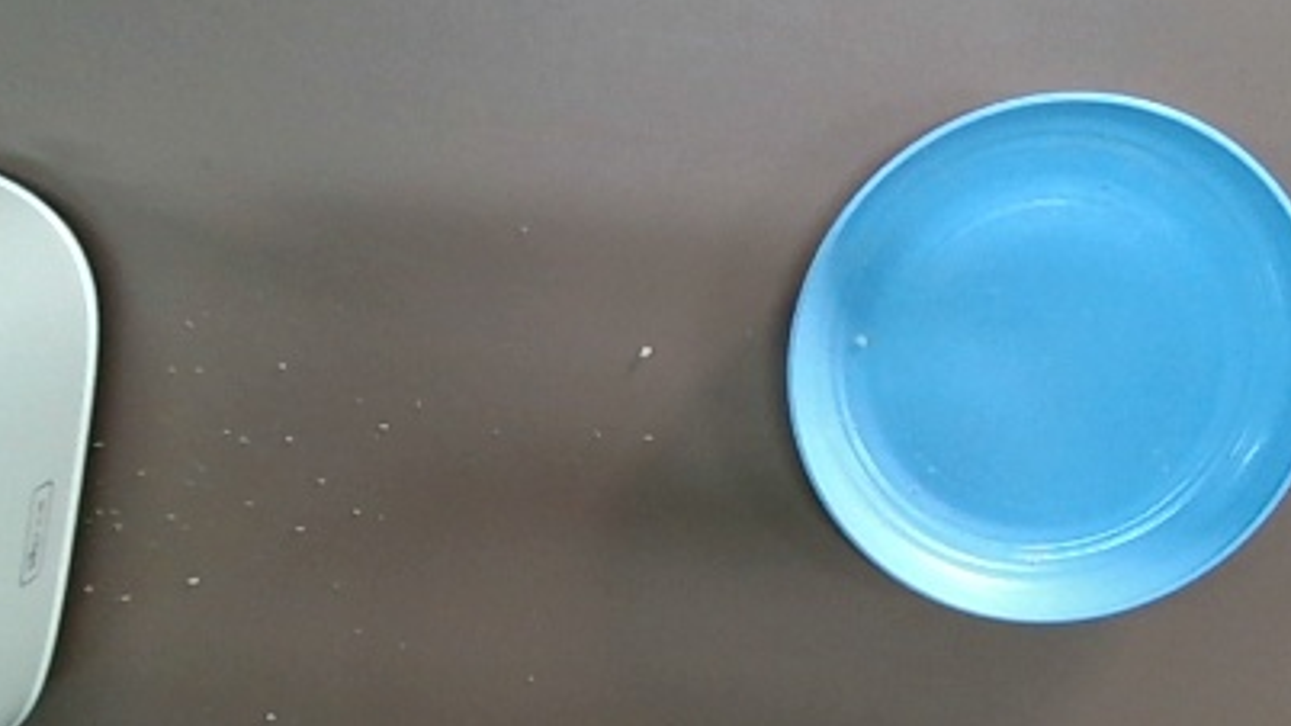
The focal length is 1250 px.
Which way should I slide the crop box to centre the blue plate @ (1064, 332), right or left?
right
To get the blue plate @ (1064, 332) more centred, should the arm rotate the camera a bit left?
no
